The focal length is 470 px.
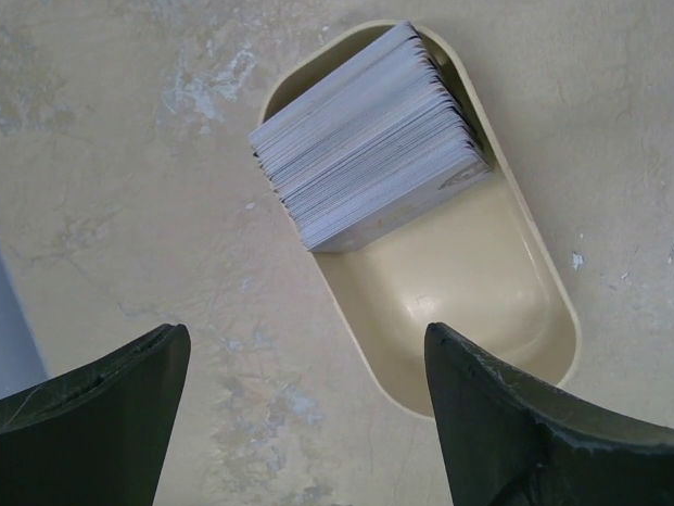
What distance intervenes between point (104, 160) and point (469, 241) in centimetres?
24.1

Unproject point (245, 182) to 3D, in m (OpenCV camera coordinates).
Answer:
(-0.055, -0.042, 0.280)

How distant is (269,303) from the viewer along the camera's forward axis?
0.981 feet

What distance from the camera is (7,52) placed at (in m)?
0.310

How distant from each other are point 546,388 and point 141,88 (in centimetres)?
28.2

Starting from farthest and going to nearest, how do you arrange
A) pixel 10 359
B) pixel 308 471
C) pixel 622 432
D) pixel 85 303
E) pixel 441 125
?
1. pixel 10 359
2. pixel 85 303
3. pixel 308 471
4. pixel 441 125
5. pixel 622 432

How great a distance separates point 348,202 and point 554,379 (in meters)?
0.126

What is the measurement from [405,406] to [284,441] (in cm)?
12.5

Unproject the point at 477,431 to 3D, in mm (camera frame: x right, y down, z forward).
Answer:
(29, 37, 98)

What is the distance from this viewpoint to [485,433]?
0.305 feet

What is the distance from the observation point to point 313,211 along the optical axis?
8.27 inches

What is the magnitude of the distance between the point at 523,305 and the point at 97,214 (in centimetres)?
28.4

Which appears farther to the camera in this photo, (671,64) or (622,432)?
(671,64)

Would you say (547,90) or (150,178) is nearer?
(547,90)

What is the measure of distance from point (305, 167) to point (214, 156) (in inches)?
3.94

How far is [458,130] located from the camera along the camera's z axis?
182mm

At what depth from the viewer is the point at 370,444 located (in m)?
0.305

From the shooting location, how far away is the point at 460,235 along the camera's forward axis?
249 mm

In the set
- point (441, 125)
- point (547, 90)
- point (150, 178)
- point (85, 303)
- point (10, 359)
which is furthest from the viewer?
point (10, 359)

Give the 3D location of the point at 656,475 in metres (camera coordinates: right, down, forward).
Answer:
(0.032, 0.022, 0.046)

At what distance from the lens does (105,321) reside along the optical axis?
35.0cm

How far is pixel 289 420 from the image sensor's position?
32.1cm

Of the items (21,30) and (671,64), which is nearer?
(671,64)
